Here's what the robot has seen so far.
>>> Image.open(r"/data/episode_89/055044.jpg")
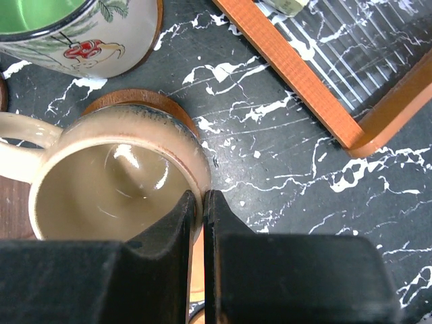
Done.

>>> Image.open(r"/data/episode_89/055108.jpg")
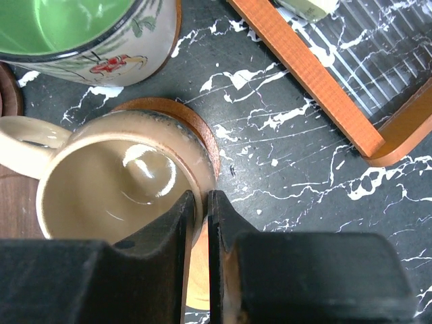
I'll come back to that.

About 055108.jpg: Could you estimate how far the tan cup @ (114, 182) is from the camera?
186 mm
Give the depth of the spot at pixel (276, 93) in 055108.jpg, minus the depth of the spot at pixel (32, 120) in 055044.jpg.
84 mm
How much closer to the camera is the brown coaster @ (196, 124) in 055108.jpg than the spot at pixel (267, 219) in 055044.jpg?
45 mm
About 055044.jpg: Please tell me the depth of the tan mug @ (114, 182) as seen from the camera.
187 mm
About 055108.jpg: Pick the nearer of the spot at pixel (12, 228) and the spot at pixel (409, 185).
the spot at pixel (12, 228)
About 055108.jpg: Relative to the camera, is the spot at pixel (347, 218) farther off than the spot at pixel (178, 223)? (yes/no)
yes
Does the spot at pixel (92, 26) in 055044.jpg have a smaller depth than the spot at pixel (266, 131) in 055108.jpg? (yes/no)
yes
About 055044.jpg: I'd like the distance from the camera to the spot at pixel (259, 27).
204 mm
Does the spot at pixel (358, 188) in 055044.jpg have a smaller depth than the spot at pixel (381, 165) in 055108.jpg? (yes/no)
no
